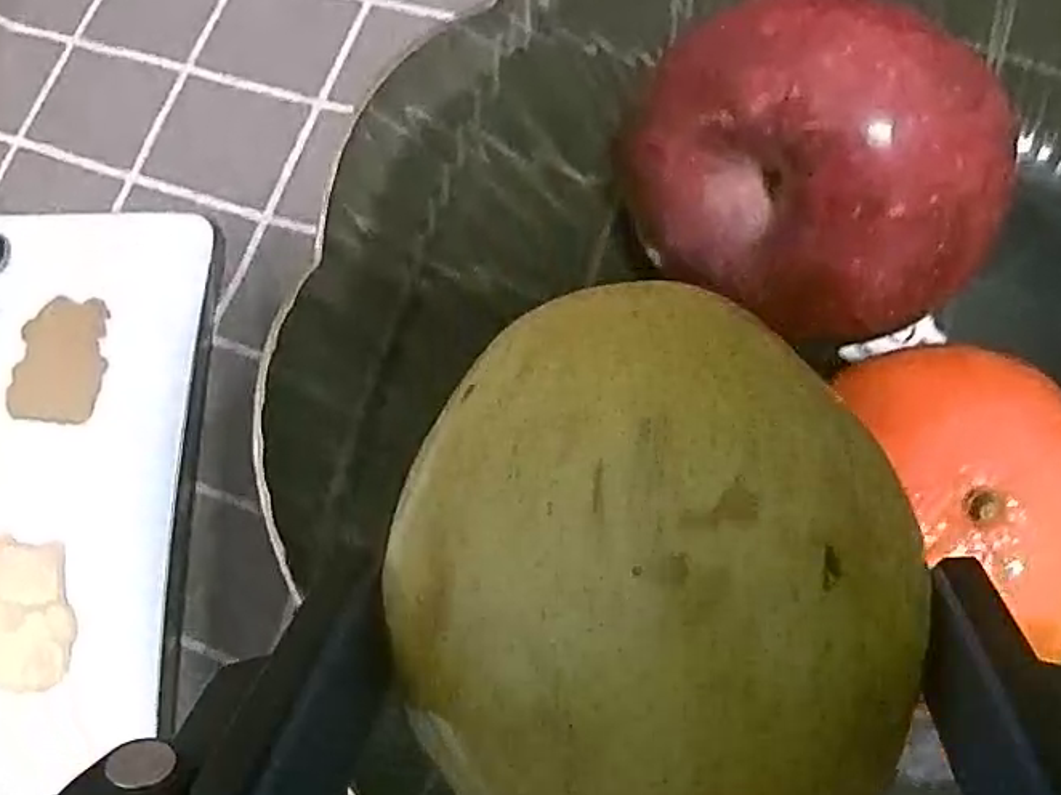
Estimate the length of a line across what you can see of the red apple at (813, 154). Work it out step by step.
True size ≈ 6.8 cm
Opposite edges: (654, 72), (991, 247)
Apparent size = √((991 - 654)² + (247 - 72)²) = 380 px
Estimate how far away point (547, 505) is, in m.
0.090
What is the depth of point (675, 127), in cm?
17.0
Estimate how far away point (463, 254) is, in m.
0.206
